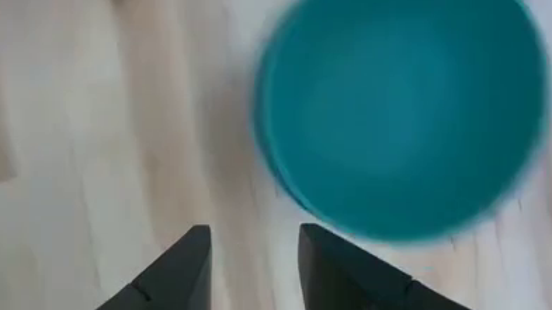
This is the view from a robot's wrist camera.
<question>In terms of distance to the camera, which is greater: pixel column 423, row 298 or pixel column 222, row 76?</question>
<answer>pixel column 222, row 76</answer>
<question>Tell me how far into the scene pixel column 440, row 115 sits, measured from the camera.</question>
<answer>about 11.3 inches</answer>
<question>How far from the camera would you say pixel column 118, row 34 is?</question>
<answer>about 12.3 inches</answer>
<question>Between pixel column 222, row 76 and pixel column 356, row 55, how far is it?</question>
<answer>about 3.7 inches</answer>
<question>Please tell me the depth of pixel column 115, row 190 as seen from the camera.</question>
<answer>about 12.3 inches</answer>
<question>Guess how far pixel column 356, row 55 is from the lens.</question>
<answer>about 11.4 inches</answer>
<question>Depth reading at pixel column 188, row 100?</question>
<answer>about 12.7 inches</answer>
